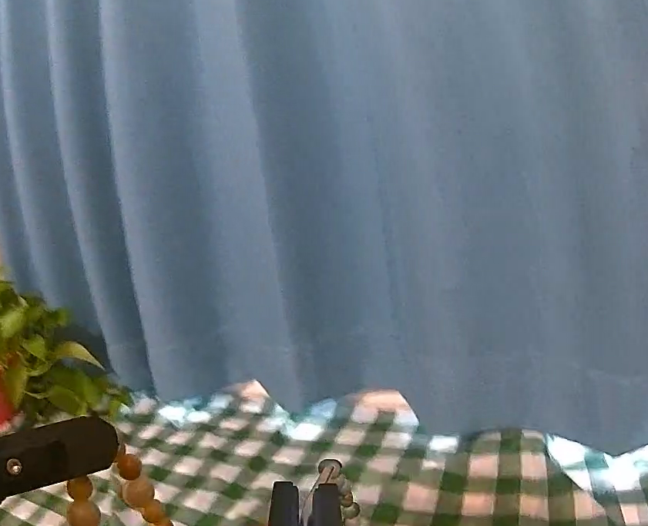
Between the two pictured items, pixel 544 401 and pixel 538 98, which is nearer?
pixel 538 98

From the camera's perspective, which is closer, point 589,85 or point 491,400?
point 589,85

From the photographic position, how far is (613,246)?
1.289 ft

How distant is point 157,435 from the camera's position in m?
0.615

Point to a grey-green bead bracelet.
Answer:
[347,497]

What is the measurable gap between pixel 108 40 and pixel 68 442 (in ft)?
2.041

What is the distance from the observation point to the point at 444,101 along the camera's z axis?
0.441 meters

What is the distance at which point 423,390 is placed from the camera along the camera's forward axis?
52.7 centimetres

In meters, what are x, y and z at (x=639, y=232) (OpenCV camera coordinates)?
(0.295, -0.047, 0.378)

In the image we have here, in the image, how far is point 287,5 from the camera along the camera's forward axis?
0.526 metres

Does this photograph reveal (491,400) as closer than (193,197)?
Yes

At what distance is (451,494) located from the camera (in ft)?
1.392

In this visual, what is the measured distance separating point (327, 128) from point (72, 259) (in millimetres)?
483

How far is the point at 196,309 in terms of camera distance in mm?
668

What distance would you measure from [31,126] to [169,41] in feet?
0.992

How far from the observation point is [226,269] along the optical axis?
664 mm

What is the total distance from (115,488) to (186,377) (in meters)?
0.227

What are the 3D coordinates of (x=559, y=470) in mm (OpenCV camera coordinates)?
(252, 203, 416)
